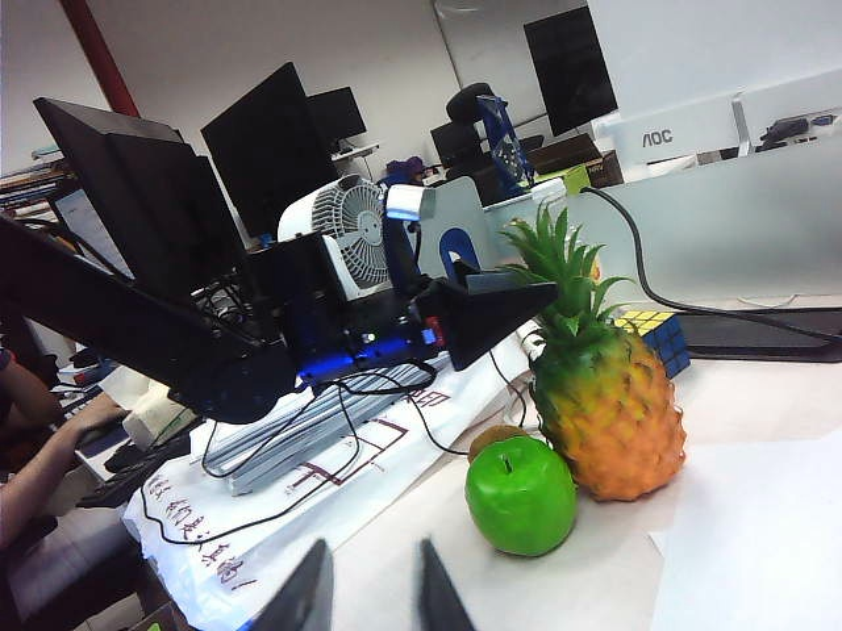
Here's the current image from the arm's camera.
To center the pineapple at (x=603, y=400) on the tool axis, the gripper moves 12.5 centimetres to the right and 18.7 centimetres down.
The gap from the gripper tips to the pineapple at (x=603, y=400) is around 34.6 centimetres.
